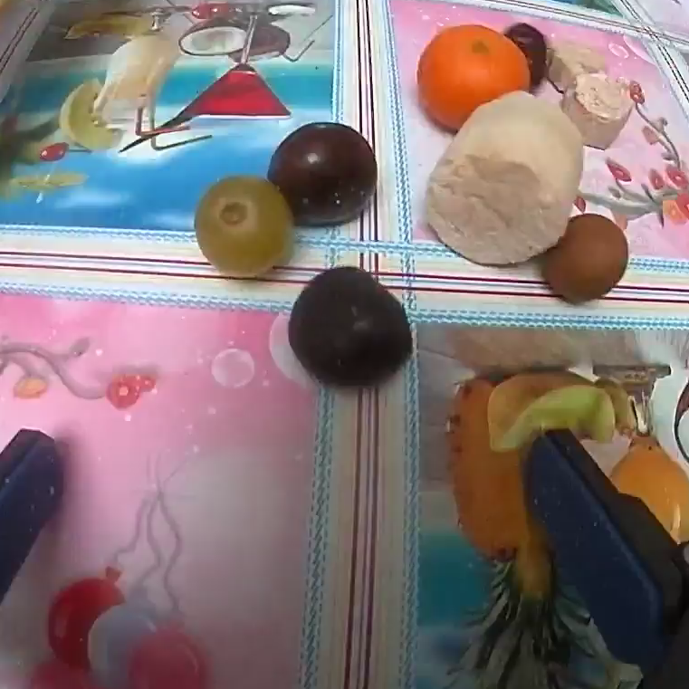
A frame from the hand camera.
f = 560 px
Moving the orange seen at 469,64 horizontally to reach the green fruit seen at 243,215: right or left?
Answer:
left
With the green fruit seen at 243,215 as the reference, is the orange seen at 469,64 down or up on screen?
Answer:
up
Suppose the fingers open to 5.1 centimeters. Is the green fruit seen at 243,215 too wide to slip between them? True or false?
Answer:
false
